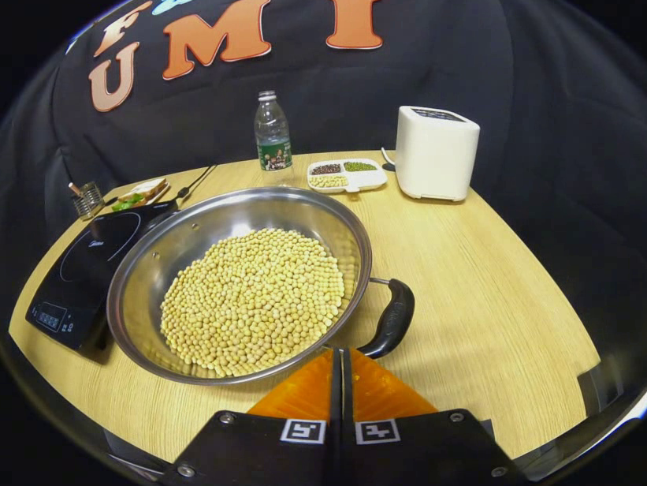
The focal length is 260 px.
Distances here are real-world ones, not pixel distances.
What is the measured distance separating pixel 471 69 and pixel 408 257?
2.302ft

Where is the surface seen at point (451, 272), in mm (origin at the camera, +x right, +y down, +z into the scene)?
(147, 39, 263)

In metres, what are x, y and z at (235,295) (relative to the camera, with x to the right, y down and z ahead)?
(-0.091, 0.061, 0.243)

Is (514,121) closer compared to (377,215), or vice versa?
(377,215)

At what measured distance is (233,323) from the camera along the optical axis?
0.705 feet

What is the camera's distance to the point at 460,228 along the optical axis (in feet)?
1.082

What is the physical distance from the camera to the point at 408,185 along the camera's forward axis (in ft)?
1.259

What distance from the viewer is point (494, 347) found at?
0.175 metres

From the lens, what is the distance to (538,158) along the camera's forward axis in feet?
1.647

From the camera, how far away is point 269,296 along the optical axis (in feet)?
0.787

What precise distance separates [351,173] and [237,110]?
431 millimetres

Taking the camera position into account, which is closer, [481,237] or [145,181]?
[481,237]

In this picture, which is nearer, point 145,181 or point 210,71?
point 210,71

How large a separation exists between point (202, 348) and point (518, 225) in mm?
893

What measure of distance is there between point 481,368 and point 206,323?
259 mm

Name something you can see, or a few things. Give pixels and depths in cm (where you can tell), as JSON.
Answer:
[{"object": "water bottle", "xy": [272, 136]}, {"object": "pot", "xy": [150, 269], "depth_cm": 24.6}, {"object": "white appliance", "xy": [434, 151], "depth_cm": 33.0}, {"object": "wooden table", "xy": [489, 308], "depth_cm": 21.4}, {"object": "divided tray", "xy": [347, 176], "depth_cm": 45.5}, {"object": "black induction cooktop", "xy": [72, 276]}]

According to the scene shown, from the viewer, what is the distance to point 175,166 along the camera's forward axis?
0.679 m

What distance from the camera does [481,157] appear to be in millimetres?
648
